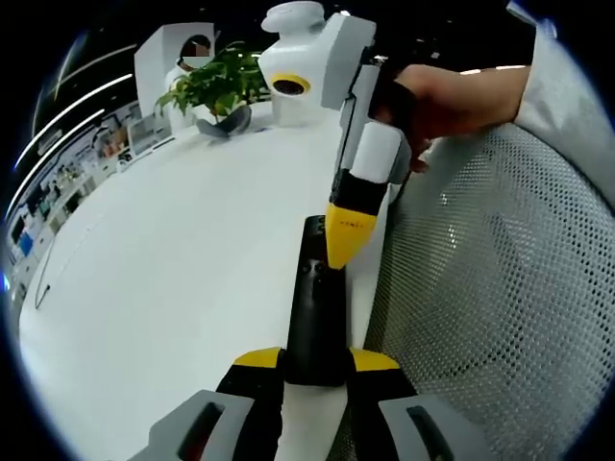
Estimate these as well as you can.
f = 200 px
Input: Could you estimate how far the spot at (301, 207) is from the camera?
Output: 0.237 m.
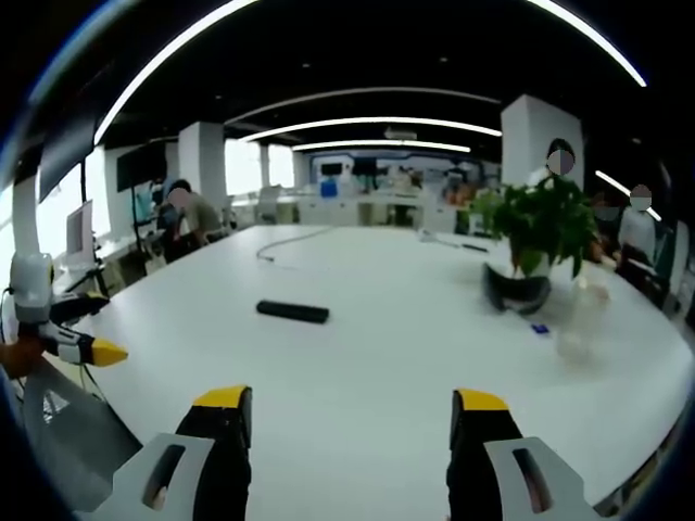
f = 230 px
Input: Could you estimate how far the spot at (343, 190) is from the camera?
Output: 3.266 m.
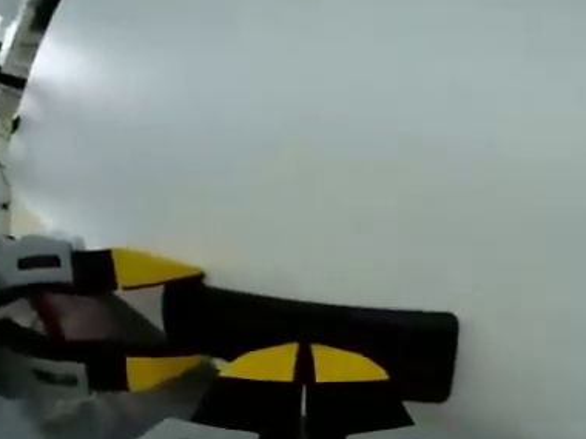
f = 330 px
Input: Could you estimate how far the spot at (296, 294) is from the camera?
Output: 0.152 m.
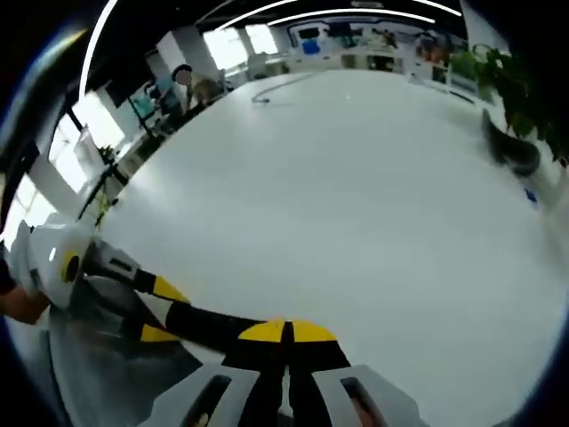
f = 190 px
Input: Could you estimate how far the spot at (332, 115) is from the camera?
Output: 0.345 m.
